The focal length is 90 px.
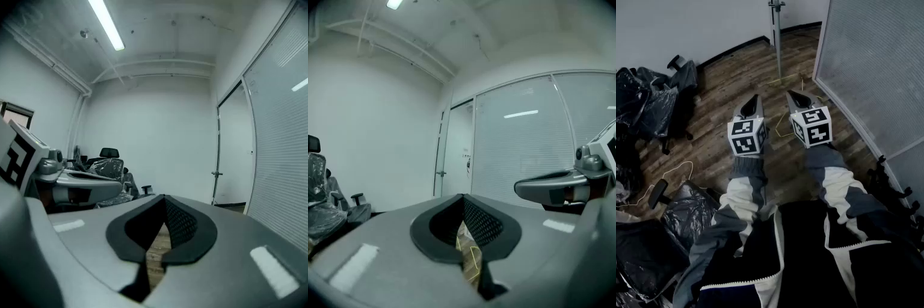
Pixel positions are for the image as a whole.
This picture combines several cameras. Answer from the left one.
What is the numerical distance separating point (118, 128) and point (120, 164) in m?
0.98

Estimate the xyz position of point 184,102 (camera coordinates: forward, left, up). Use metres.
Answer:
(1.739, -0.638, 1.125)

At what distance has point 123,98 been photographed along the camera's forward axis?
2057 mm

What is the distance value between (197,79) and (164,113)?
1290mm

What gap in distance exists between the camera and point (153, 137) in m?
1.85

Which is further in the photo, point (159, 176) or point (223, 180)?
point (159, 176)

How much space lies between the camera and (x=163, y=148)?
1.79m

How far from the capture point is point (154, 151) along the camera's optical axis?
1.83 m

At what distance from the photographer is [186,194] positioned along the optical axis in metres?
1.65

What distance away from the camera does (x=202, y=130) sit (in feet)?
5.34

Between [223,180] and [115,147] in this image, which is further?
[115,147]

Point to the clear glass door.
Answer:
(233, 151)

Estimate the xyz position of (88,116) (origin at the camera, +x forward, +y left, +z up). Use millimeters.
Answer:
(2273, 1906, 1044)

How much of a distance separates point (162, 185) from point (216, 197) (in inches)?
41.98

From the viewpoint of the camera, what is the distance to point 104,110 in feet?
7.08

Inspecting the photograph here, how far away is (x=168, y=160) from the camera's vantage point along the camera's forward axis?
1758mm

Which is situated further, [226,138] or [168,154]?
[168,154]

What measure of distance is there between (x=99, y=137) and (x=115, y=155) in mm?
1090
